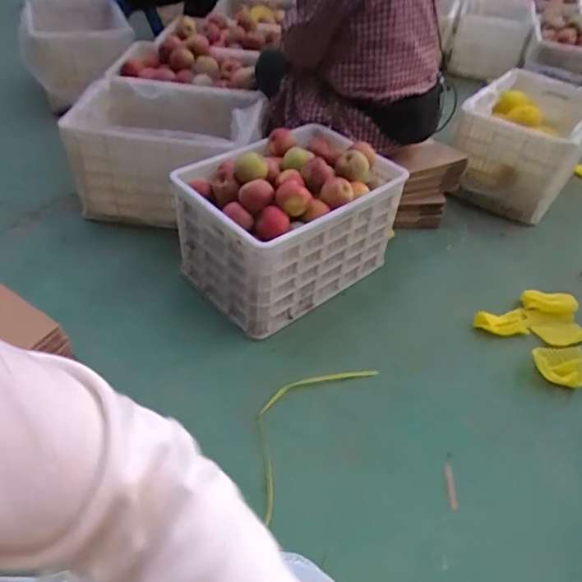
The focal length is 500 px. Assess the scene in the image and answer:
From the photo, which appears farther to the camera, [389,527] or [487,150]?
[487,150]

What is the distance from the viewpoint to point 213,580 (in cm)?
25.3

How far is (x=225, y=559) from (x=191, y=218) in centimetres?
99.0

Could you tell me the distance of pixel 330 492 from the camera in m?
0.93

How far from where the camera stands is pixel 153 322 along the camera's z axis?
1.53 meters

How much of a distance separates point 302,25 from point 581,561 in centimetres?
137.3

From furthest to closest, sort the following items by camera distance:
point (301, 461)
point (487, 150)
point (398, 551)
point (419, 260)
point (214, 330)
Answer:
point (487, 150), point (419, 260), point (214, 330), point (301, 461), point (398, 551)

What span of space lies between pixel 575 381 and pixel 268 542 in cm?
105.6

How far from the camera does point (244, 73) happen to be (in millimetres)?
1809

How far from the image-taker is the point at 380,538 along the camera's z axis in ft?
2.88

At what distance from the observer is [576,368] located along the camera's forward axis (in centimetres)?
111.7

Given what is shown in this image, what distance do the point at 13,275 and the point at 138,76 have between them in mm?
811

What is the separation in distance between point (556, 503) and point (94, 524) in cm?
95.3

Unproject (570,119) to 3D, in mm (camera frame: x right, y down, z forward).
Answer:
(953, -585, 1700)

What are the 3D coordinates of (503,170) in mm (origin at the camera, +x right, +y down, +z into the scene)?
(667, -378, 1562)

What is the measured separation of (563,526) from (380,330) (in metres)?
0.54

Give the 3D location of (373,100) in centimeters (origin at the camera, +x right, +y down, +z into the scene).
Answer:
(22.8, -52.6, 137.7)

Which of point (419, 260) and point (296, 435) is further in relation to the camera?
point (419, 260)

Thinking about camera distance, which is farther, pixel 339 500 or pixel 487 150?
pixel 487 150

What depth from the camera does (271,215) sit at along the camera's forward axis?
3.583 ft

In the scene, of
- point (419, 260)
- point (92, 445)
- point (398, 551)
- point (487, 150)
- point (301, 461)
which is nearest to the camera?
point (92, 445)

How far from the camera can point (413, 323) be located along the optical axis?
126.2 centimetres

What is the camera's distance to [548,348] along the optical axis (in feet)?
3.79
